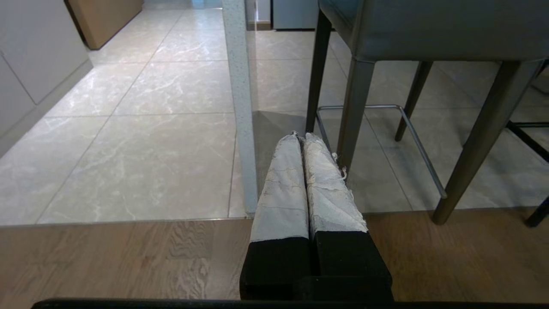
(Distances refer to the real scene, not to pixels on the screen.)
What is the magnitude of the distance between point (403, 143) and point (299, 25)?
1427 mm

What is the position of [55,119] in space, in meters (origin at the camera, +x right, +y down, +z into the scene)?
(-1.046, -0.191, 1.320)

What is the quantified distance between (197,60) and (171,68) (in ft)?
0.596

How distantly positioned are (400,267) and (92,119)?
1.424m

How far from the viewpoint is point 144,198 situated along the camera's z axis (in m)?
0.966

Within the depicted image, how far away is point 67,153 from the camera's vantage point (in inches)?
44.99

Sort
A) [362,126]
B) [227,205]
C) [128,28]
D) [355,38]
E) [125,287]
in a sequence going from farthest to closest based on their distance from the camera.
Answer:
[128,28] > [362,126] > [227,205] > [125,287] > [355,38]

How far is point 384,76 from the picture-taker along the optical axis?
5.383ft

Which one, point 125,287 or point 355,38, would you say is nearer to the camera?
point 355,38

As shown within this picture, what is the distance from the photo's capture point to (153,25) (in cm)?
232.4

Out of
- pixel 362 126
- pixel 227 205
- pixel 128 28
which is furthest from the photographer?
pixel 128 28

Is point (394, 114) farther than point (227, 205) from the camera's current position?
Yes

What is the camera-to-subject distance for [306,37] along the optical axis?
2.103 meters

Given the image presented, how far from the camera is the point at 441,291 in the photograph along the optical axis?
750mm

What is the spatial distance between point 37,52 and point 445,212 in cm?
184.3

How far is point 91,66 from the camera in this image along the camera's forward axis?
170.9 centimetres

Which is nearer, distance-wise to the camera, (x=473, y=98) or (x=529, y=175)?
(x=529, y=175)

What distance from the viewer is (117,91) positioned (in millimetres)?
1525

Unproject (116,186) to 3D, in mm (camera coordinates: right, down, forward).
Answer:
(-575, 97, 1010)

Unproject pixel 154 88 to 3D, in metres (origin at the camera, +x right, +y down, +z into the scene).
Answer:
(-0.668, -0.392, 1.542)

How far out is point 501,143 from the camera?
3.937 ft

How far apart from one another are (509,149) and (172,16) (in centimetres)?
264.1

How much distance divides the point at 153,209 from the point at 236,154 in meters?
0.377
